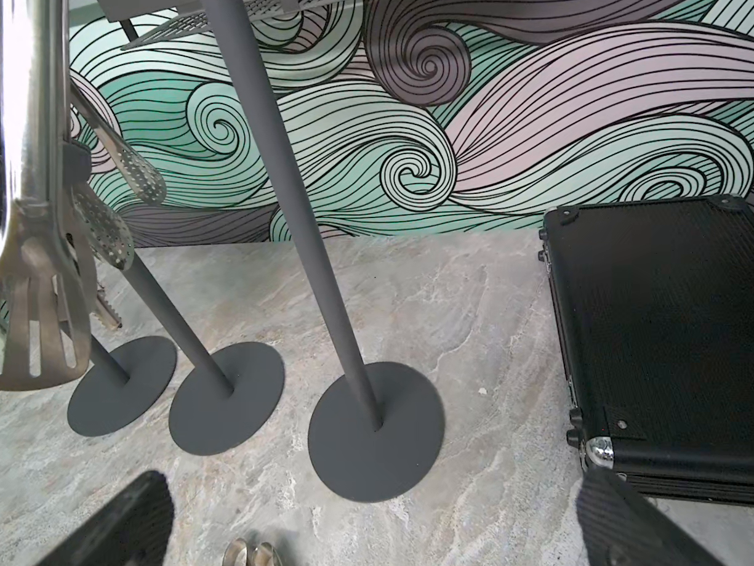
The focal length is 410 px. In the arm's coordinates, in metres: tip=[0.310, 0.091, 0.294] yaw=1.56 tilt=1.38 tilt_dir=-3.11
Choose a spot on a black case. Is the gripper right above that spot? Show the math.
Black case: at (743, 391)
Where the gripper would land: below the image
Error right in the image ~ 0.251 m
Error up in the image ~ 0.153 m
Image right, in the arm's axes = (cos(yaw), sin(yaw)) = (cos(1.56), sin(1.56)) = (0.011, 1.000)
Image up, in the arm's axes = (-sin(yaw), cos(yaw)) = (-1.000, 0.011)
Move = error right * image right + error up * image up = 0.251 * (0.011, 1.000) + 0.153 * (-1.000, 0.011) = (-0.150, 0.253) m
Target = tip + move = (0.310, 0.091) + (-0.150, 0.253) = (0.160, 0.344) m
Length of the move = sqrt((-0.150)**2 + 0.253**2) = 0.294 m
Lined up (within 0.02 m)? 0.294 >= 0.02, so no
